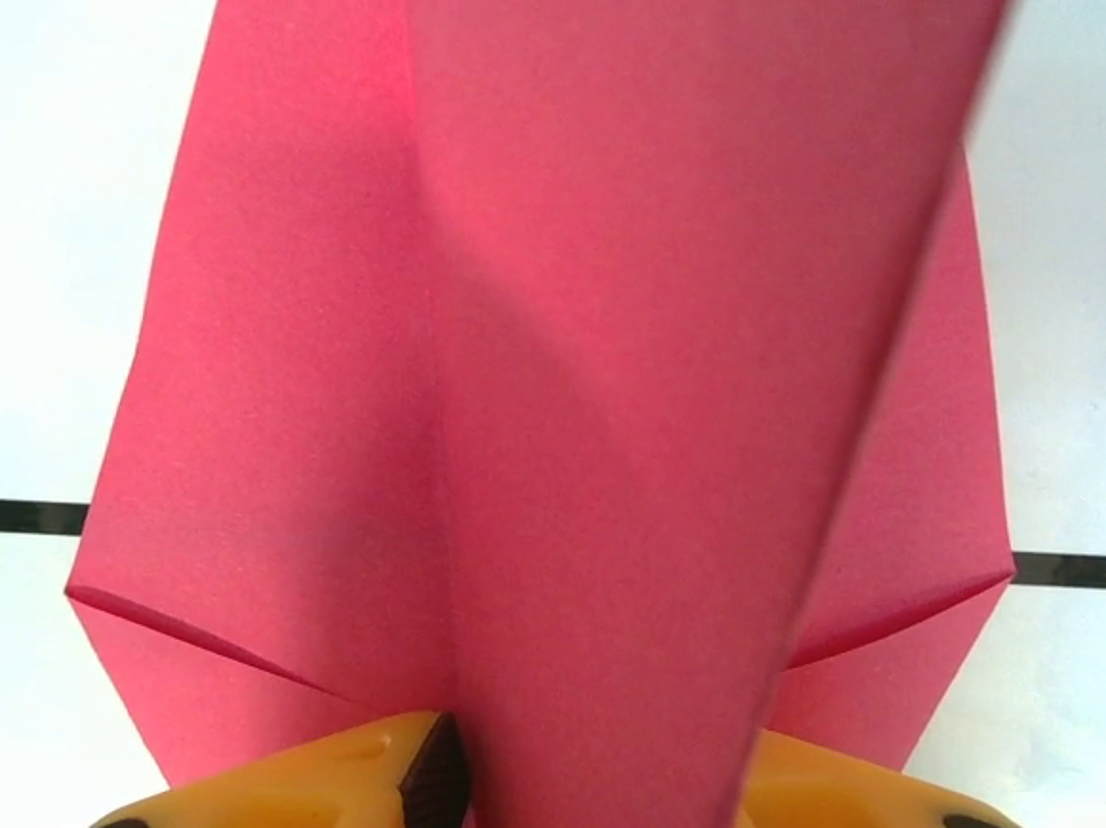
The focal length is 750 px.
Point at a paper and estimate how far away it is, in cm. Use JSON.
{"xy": [530, 295], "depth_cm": 7.0}
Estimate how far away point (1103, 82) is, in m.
0.076
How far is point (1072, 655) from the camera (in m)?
0.085
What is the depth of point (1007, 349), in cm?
8.0
